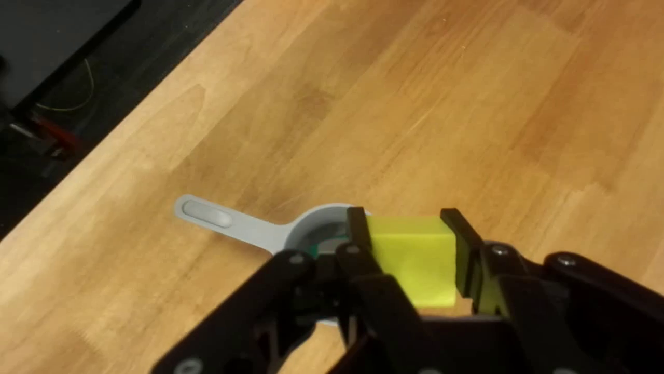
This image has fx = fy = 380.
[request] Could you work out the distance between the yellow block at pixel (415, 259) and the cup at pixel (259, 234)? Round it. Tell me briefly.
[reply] I get 15 cm.
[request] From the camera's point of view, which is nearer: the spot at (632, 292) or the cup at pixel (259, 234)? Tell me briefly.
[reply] That would be the spot at (632, 292).
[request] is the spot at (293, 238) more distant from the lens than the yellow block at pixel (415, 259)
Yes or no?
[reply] yes
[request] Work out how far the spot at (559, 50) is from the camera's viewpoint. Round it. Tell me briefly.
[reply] Roughly 39 cm from the viewpoint.
